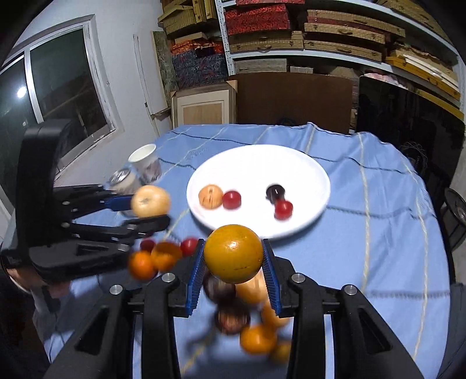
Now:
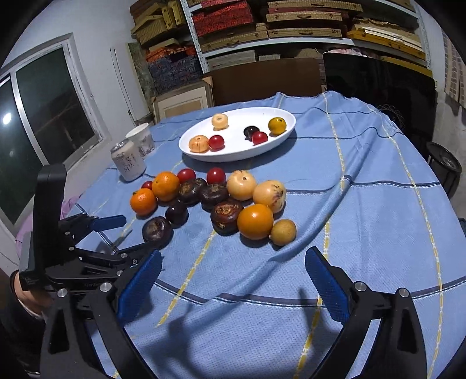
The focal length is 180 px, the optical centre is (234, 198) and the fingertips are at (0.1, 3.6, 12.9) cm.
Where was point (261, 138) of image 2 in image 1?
[287, 211]
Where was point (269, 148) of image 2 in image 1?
[294, 231]
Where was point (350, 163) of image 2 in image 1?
[374, 270]
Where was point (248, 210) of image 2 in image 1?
[252, 333]
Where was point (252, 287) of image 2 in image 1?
out of view
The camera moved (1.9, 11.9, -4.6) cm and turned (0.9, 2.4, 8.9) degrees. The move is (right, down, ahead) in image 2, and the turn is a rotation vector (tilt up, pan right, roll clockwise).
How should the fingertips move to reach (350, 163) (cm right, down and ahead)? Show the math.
Match in image 1: (374, 270)
Lens distortion: too large to triangulate
Depth by eye ≈ 22.1 cm
Right of the camera ≈ 17.1 cm
Down from the camera ≈ -5.1 cm
Offset = (right, down, depth) − fingertips = (17.1, -5.1, 22.1) − (0.1, 3.6, 12.9) = (17.0, -8.7, 9.2) cm
Between the fingers? no
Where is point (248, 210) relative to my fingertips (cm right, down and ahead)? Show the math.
Match in image 1: (252, 333)
Lens distortion: too large to triangulate
Depth by eye ≈ 18.3 cm
Right of the camera = (x − centre x) × depth / focal length = (248 − 234) × 18.3 / 180 = 1.4 cm
Down from the camera = (y − centre y) × depth / focal length = (210 − 198) × 18.3 / 180 = 1.2 cm
Offset = (right, down, depth) − fingertips = (1.4, 1.2, 18.3) − (0.1, 3.6, 12.9) = (1.3, -2.4, 5.4) cm
Between the fingers? no
